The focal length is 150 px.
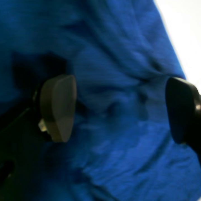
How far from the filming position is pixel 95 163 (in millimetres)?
180

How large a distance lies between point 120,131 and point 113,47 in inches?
3.48

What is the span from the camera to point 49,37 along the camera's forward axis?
0.129 meters

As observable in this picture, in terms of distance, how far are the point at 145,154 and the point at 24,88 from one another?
14.9 cm

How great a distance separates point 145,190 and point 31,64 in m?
0.207

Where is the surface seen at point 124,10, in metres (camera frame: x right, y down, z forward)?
(0.020, -0.076, 0.127)

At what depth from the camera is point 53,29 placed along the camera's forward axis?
0.131 meters

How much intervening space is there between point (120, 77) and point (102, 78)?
0.021 metres

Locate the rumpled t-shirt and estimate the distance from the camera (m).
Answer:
(113, 50), 0.134 m

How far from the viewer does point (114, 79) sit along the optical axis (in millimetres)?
140

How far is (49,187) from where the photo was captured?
6.93 inches

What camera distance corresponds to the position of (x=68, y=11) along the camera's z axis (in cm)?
12.6

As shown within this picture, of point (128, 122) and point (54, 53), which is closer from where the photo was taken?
point (54, 53)

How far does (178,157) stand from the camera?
0.193 m

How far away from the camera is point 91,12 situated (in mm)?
125

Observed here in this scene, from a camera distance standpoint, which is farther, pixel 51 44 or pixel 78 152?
pixel 78 152

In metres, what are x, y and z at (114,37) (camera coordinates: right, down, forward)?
(0.012, -0.054, 0.131)
